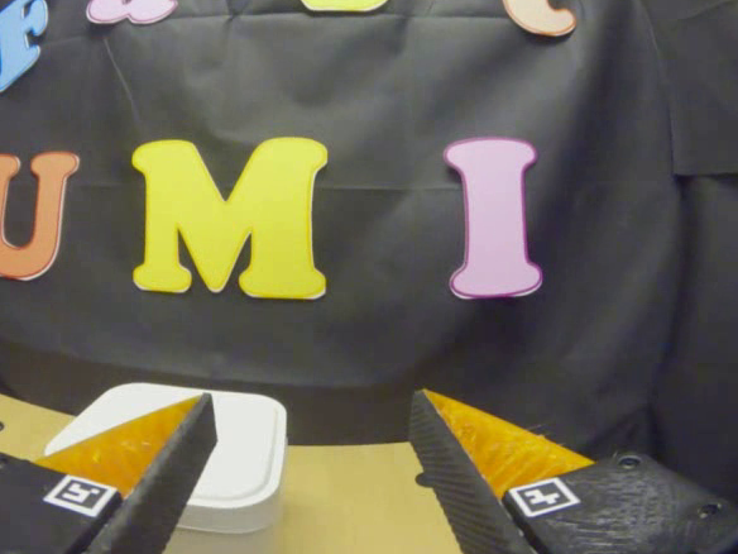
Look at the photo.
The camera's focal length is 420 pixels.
- 3D distance between the spot at (268, 157) and the spot at (176, 337): 377 millimeters
- depth reading for the spot at (240, 239): 619 millimeters
- the spot at (264, 132) depth from viewpoint: 606 millimeters
- the spot at (268, 157) distance to camera: 609 millimeters
- distance from the spot at (398, 510) to the spot at (264, 132): 723 millimeters
- distance from the spot at (240, 239) to the spot at (288, 8): 502 millimeters
